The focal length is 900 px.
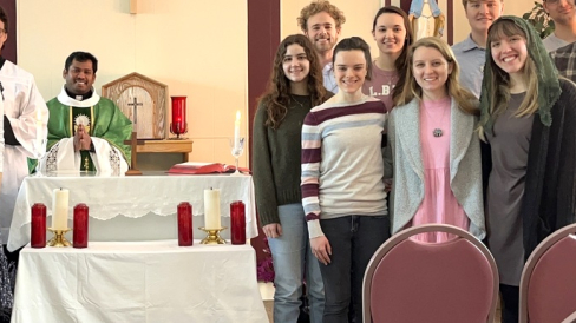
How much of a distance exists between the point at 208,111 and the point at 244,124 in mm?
278

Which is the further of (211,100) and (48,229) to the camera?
(211,100)

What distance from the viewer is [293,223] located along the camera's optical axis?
3338 millimetres

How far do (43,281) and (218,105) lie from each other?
10.4 feet

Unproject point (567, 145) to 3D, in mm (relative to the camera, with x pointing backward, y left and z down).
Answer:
(-2834, -823, -52)

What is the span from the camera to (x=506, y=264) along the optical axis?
292 cm

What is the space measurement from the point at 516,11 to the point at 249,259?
13.3 ft

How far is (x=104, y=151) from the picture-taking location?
138 inches

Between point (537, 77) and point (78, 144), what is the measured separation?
170 centimetres

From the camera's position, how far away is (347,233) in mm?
3152

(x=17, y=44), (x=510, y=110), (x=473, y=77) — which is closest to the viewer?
(x=510, y=110)

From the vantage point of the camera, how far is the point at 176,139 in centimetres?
581

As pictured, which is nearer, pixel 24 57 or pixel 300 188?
pixel 300 188

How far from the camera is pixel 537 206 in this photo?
2852 millimetres

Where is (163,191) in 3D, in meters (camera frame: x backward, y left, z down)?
(-3.33, 0.46, 0.11)

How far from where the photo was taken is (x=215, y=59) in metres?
6.17

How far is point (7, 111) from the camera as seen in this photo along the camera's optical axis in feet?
11.4

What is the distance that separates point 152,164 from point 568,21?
10.4 ft

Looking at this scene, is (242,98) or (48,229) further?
(242,98)

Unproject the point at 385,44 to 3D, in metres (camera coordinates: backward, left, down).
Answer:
(-3.45, -0.36, -0.44)

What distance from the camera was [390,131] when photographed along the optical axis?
3.10 metres

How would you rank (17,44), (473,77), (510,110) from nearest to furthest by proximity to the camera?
(510,110)
(473,77)
(17,44)

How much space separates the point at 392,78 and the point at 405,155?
0.64m
